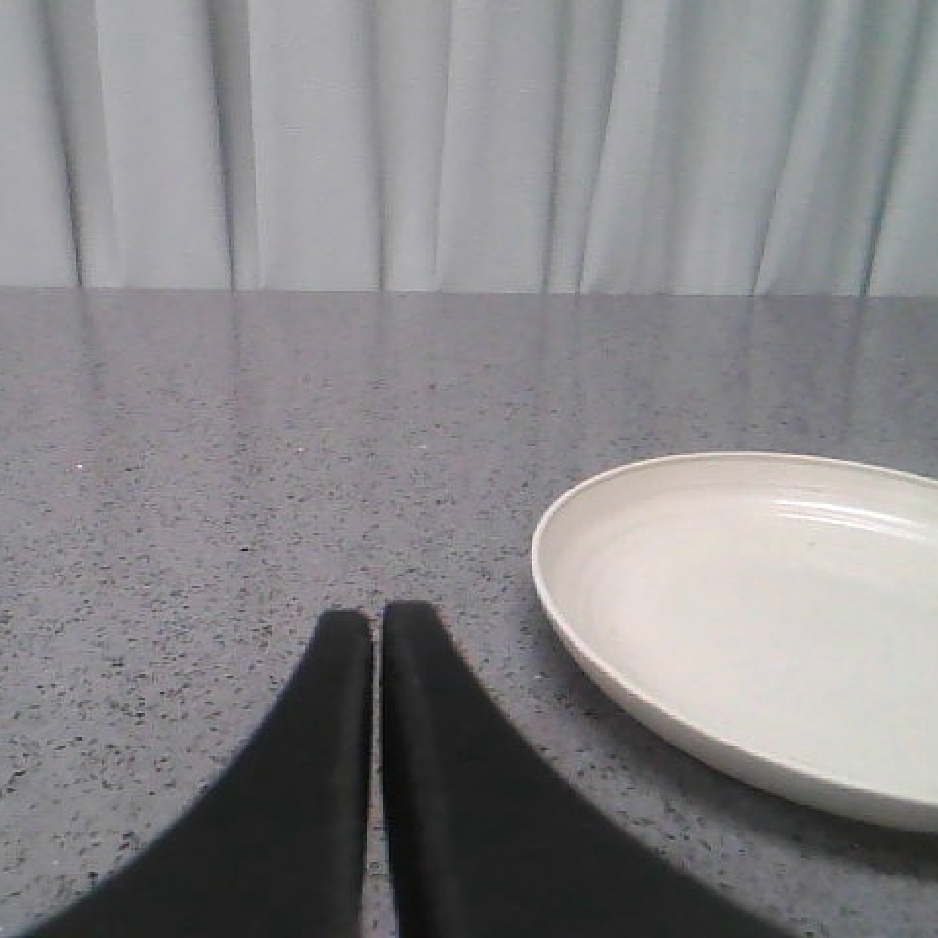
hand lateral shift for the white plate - 0.148 m to the right
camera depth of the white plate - 0.326 m
